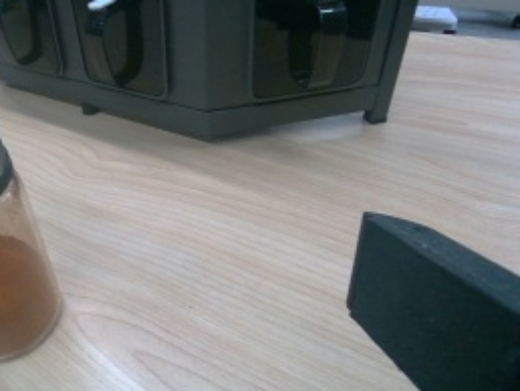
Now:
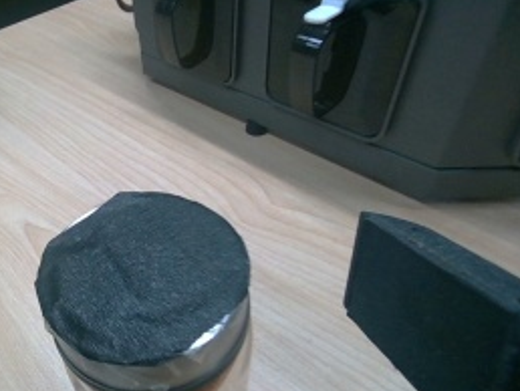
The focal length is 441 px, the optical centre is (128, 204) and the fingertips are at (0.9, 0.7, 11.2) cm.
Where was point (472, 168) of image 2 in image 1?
[228, 107]
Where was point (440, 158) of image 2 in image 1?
[206, 102]
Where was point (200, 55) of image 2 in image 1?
[35, 54]
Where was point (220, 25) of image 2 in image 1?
[43, 28]
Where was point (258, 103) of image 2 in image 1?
[84, 86]
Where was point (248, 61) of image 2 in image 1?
[70, 53]
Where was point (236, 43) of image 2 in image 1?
[57, 40]
